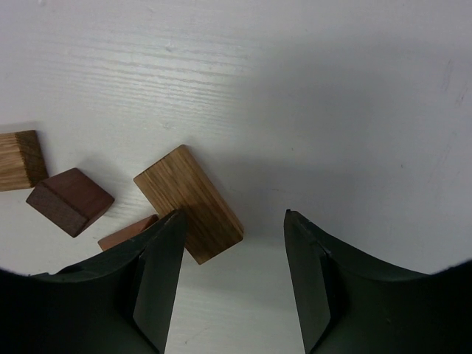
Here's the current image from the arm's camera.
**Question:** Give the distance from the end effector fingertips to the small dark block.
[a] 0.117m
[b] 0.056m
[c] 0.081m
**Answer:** [c] 0.081m

